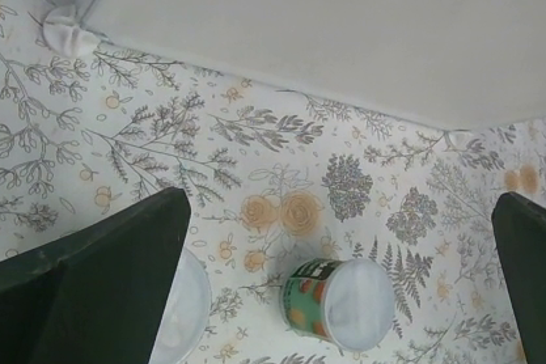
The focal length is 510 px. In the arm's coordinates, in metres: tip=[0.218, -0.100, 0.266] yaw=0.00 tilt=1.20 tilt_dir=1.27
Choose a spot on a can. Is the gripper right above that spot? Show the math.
Can: pixel (337, 301)
Where the gripper would land: (109, 230)
Gap right in the picture ≈ 0.146 m
Gap up in the picture ≈ -0.050 m
Picture right, in the arm's axes = (cos(yaw), sin(yaw)) = (cos(0.00), sin(0.00)) = (1.000, 0.000)
Picture up, in the arm's axes = (-sin(yaw), cos(yaw)) = (0.000, 1.000)
Move = gap right · picture right + gap up · picture up = 0.146 · (1.000, 0.000) + (-0.050) · (0.000, 1.000) = (0.146, -0.050) m
New position = tip + move = (0.218, -0.100) + (0.146, -0.050) = (0.364, -0.150) m
Distance to move = √(0.146² + (-0.050)²) = 0.154 m
Lined up (within 0.02 m)? 0.154 ≥ 0.02, so no
